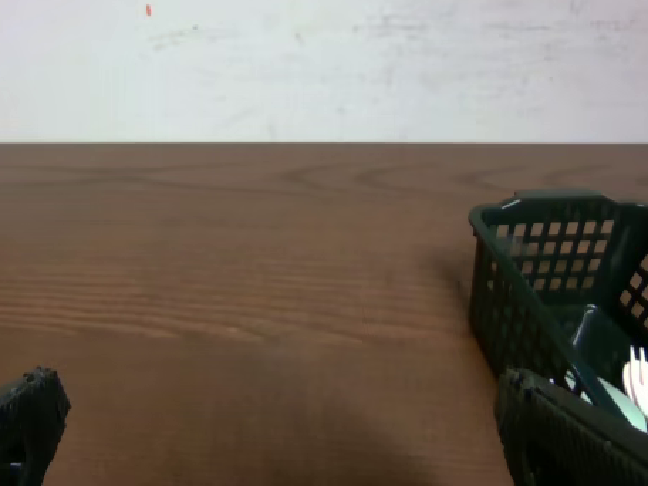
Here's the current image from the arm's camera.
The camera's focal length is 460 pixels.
(1) From the tips of the fingers, how far is it to the dark basket near [601, 274]? (in centimeters)
Solution: Approximately 32.5cm
